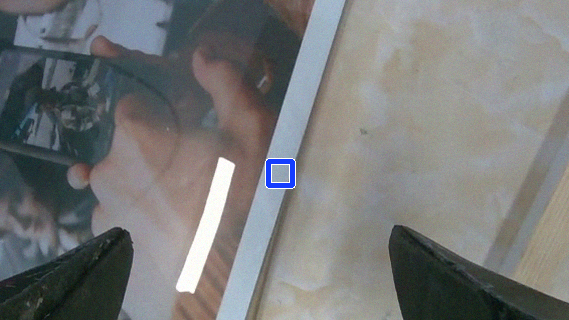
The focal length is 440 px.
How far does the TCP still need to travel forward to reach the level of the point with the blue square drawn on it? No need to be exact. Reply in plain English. Approximately 74 mm.
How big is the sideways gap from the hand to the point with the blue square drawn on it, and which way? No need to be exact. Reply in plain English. Should be 9 mm to the right.
